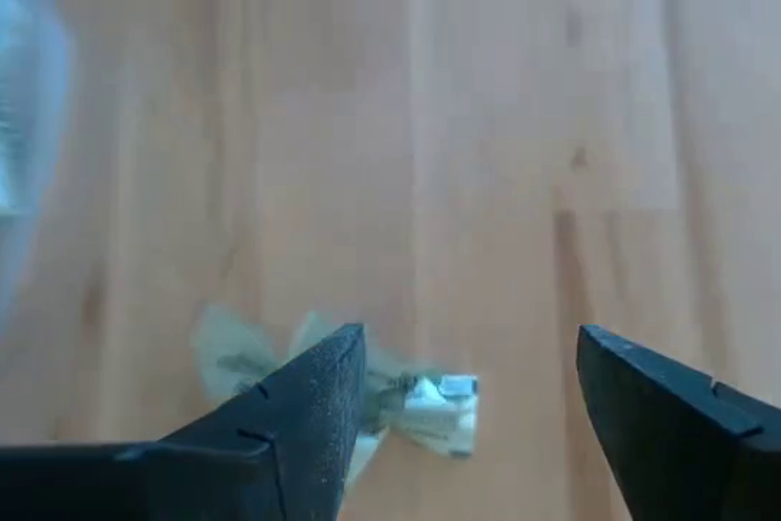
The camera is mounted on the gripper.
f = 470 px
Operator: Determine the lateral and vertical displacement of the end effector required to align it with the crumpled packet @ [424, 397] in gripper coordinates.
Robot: It's 12 millimeters to the left and 23 millimeters down.
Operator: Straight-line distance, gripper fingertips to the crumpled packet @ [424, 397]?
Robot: 29 millimeters from the fingertips.
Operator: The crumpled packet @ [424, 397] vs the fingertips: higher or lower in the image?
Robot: The crumpled packet @ [424, 397] is lower in the image.
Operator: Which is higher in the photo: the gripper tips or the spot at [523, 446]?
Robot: The gripper tips are higher in the photo.
